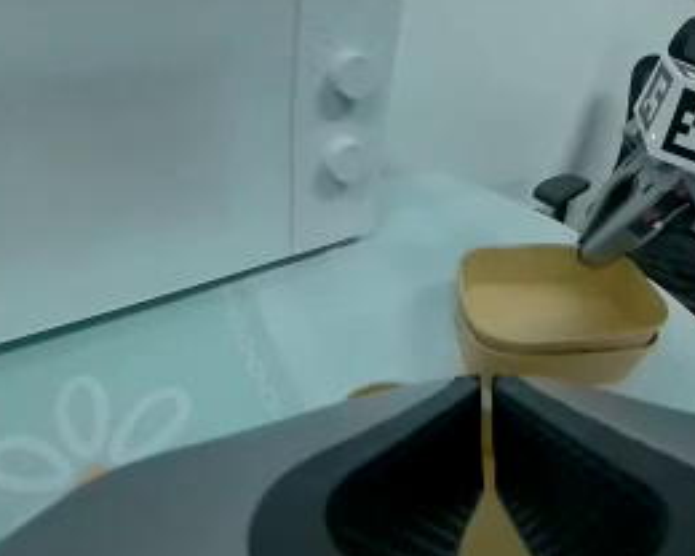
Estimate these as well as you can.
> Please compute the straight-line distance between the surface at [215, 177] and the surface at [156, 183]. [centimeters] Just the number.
4.3
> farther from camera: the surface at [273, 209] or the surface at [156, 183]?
surface at [273, 209]
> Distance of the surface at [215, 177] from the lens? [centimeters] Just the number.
31.0
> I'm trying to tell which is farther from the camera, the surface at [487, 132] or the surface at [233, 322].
surface at [487, 132]
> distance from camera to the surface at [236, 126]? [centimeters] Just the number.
29.3
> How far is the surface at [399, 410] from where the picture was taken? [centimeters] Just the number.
9.7
